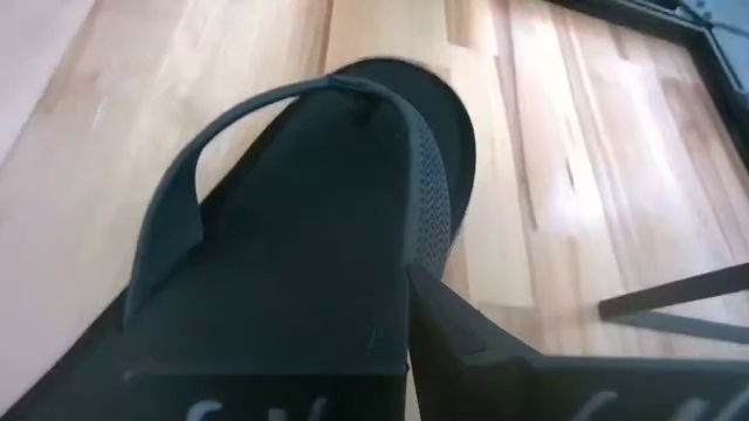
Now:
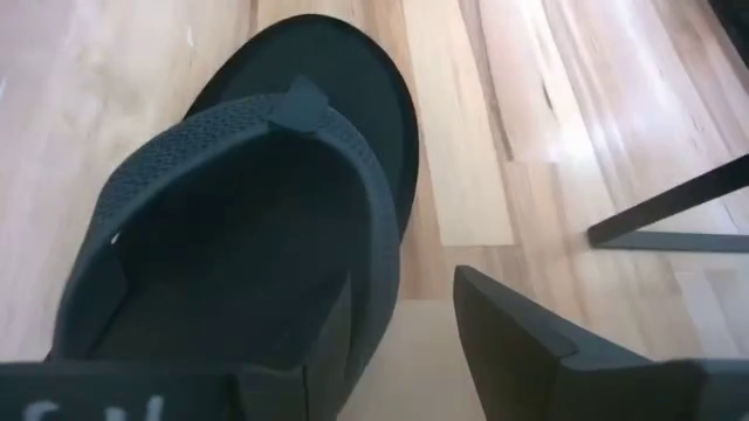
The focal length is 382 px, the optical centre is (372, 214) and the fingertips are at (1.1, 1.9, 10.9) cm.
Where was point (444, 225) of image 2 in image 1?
[473, 282]
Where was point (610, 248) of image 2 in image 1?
[618, 323]
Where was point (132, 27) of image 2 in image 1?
[217, 66]
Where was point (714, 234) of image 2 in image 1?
[712, 322]
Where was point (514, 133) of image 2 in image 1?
[539, 205]
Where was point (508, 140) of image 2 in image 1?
[533, 212]
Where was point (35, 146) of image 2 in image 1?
[123, 164]
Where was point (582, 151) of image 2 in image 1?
[597, 228]
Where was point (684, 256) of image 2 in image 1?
[684, 339]
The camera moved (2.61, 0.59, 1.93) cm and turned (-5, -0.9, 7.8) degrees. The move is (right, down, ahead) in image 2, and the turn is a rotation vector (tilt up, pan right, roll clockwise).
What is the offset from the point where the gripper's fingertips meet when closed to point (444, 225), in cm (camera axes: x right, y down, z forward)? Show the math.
Match in image 1: (473, 282)
Lens distortion: small
Corrected for the turn = (473, 282) rotated by (5, 0.9, -7.8) degrees = (484, 234)
Shift in x = 484 - 444 = 40 px
Pixels from centre = 484 - 372 = 112 px
Depth = (focal length * move right - pixels from centre * move ahead) / shift = (382 * 2.61 - 112 * 1.93) / 40 = (997.02 - 216.16) / 40 = 780.86 / 40 = 19.5 cm
Right of the camera = (x - centre x) * depth / focal length = (444 - 372) * 19.5 / 382 = 3.7 cm
Down from the camera = (y - centre y) * depth / focal length = (225 - 214) * 19.5 / 382 = 0.6 cm
From the fingertips = (right, down, depth) - fingertips = (3.7, 0.6, 19.5) - (1.1, 1.9, 10.9) = (2.6, -1.3, 8.6) cm
Is that point where the fingertips would close? no
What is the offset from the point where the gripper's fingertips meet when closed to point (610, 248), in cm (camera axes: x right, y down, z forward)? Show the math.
Match in image 1: (618, 323)
Lens distortion: small
Corrected for the turn = (618, 323) rotated by (5, 0.9, -7.8) degrees = (633, 255)
Shift in x = 633 - 610 = 23 px
Pixels from centre = 633 - 372 = 261 px
Depth = (focal length * move right - pixels from centre * move ahead) / shift = (382 * 2.61 - 261 * 1.93) / 23 = (997.02 - 503.73) / 23 = 493.29 / 23 = 21.4 cm
Right of the camera ~ 13.5 cm
Down from the camera ~ 2.0 cm
From the fingertips = (right, down, depth) - fingertips = (13.5, 2.0, 21.4) - (1.1, 1.9, 10.9) = (12.4, 0.1, 10.5) cm
Is that point where the fingertips would close? no
